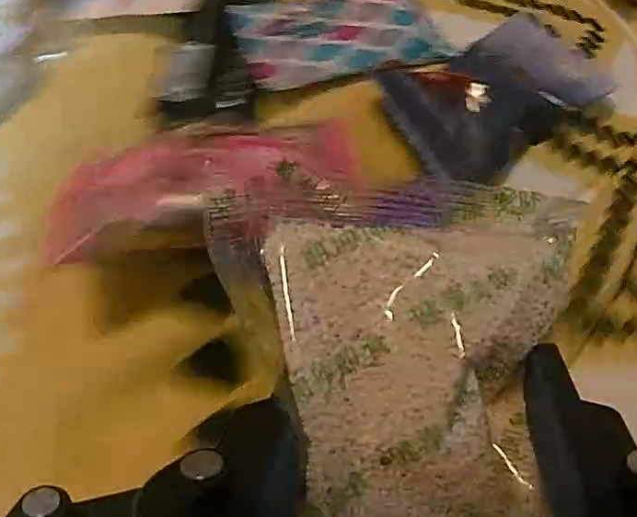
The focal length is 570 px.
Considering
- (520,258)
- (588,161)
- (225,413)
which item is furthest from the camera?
(588,161)

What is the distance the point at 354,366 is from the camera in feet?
0.334

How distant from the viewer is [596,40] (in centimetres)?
19.5

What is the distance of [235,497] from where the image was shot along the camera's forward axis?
79 mm

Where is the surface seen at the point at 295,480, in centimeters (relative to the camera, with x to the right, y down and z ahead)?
(-0.5, 3.8, 9.1)

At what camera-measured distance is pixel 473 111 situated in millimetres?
163

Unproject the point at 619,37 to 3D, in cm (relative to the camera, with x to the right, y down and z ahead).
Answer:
(12.2, -9.2, 19.7)

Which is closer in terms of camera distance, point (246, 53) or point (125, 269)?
point (125, 269)

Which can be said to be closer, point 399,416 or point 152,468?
point 399,416

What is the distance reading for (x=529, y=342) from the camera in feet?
0.343

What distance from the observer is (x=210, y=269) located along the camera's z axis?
14.6 centimetres

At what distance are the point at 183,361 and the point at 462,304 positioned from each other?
0.070 metres

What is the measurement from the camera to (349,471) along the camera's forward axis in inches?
3.74

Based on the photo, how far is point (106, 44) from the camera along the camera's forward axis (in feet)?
0.581

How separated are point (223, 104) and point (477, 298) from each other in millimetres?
104

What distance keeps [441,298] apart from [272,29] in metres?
0.119

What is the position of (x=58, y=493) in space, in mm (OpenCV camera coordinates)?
(-43, 37, 79)

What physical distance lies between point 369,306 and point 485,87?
0.096 meters

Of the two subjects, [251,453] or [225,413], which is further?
[225,413]

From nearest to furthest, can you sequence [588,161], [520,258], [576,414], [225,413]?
[576,414], [520,258], [225,413], [588,161]

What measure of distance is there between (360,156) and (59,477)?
0.121m

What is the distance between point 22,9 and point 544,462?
20.1 centimetres

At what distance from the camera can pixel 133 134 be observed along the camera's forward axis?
6.43 inches
